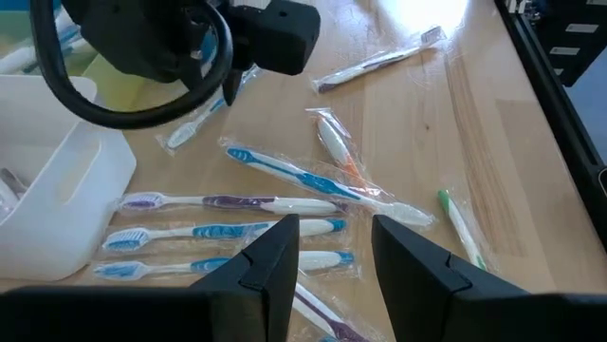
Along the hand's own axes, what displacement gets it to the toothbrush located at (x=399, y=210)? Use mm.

62 millimetres right; 52 millimetres down; 117 millimetres forward

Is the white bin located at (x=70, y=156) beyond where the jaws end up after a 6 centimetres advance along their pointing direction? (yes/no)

yes

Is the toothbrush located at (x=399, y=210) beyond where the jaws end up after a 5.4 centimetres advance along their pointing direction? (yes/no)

yes

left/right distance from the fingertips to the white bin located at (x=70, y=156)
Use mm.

169 millimetres left

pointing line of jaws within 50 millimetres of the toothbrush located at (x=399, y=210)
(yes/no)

no

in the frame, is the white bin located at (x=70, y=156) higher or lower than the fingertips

higher

